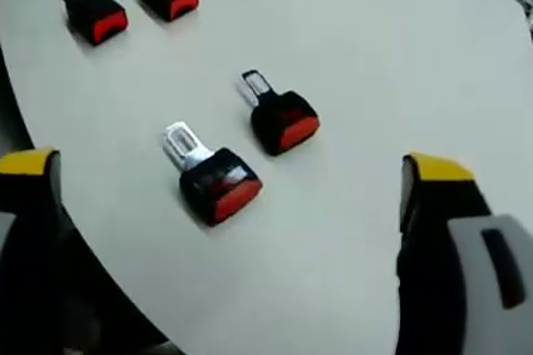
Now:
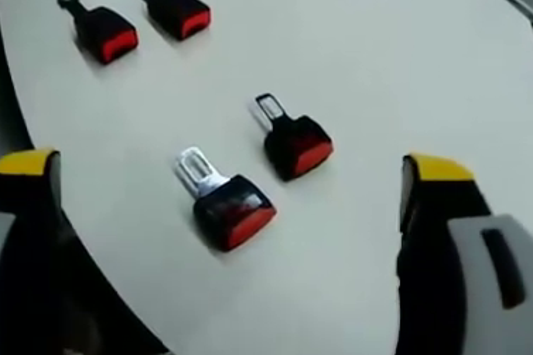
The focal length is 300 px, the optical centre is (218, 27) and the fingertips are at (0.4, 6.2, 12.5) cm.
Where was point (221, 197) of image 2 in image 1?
[206, 170]
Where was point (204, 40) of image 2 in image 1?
[192, 20]
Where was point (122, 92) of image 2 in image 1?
[111, 72]
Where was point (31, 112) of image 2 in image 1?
[26, 102]
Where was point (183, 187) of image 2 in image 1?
[169, 161]
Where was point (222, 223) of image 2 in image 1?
[208, 195]
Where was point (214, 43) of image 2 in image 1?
[202, 23]
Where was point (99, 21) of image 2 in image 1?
[90, 4]
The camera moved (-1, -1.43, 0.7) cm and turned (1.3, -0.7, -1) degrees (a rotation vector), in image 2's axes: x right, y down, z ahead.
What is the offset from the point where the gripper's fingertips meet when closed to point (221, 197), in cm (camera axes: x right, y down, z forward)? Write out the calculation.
Same point in image 1: (206, 170)
Lens distortion: too large to triangulate
Depth by eye ≈ 19.1 cm
Right of the camera ≈ 0.2 cm
Down from the camera ≈ 12.2 cm
Offset = (right, down, depth) − fingertips = (0.2, 12.2, 19.1) − (0.4, 6.2, 12.5) = (-0.2, 6.0, 6.6) cm
Between the fingers? no
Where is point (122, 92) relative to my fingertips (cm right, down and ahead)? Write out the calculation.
Same point in image 1: (111, 72)
Lens distortion: too large to triangulate
Depth by eye ≈ 28.0 cm
Right of the camera ≈ -9.4 cm
Down from the camera ≈ 6.4 cm
Offset = (right, down, depth) − fingertips = (-9.4, 6.4, 28.0) − (0.4, 6.2, 12.5) = (-9.8, 0.2, 15.5) cm
Between the fingers? no
